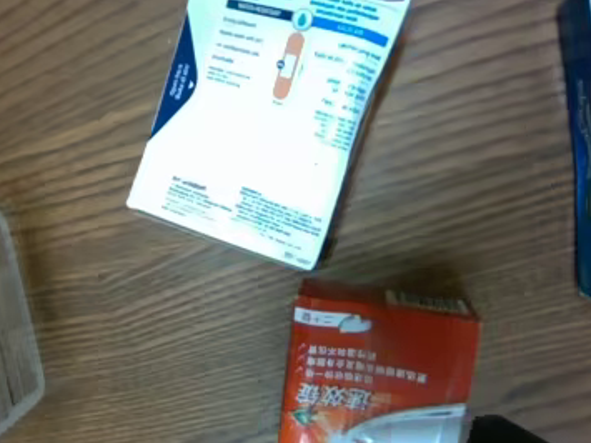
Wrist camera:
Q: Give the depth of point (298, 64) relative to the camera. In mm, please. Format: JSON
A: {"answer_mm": 204}
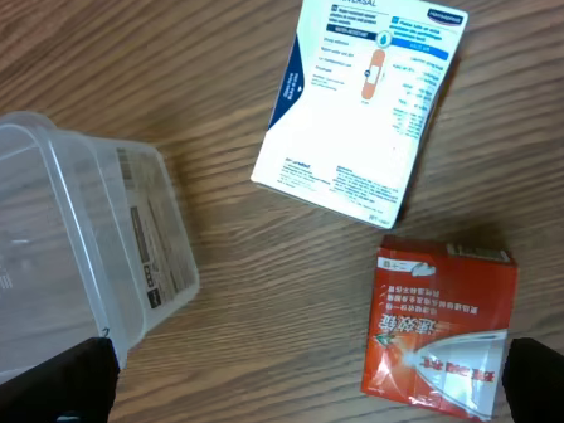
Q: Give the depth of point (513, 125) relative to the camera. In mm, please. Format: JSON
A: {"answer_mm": 213}
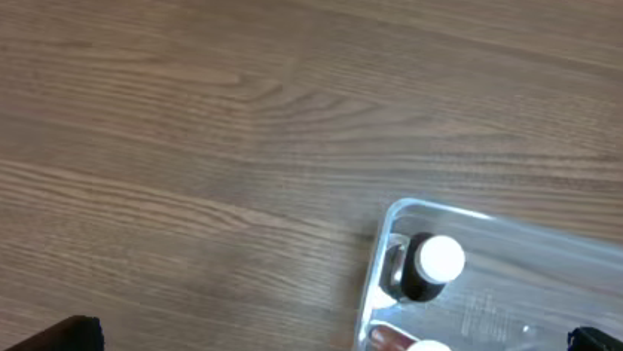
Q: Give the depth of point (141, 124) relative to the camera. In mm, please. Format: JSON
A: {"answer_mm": 444}
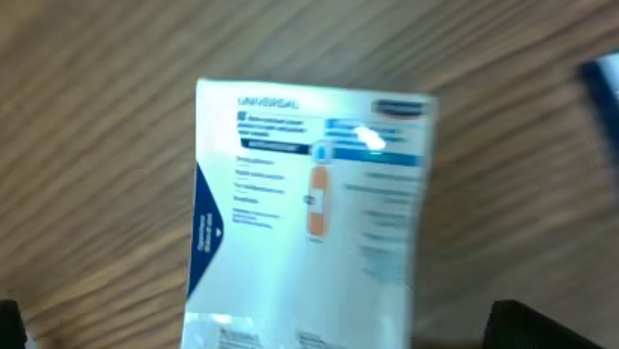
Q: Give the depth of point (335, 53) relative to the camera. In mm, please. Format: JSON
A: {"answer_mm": 199}
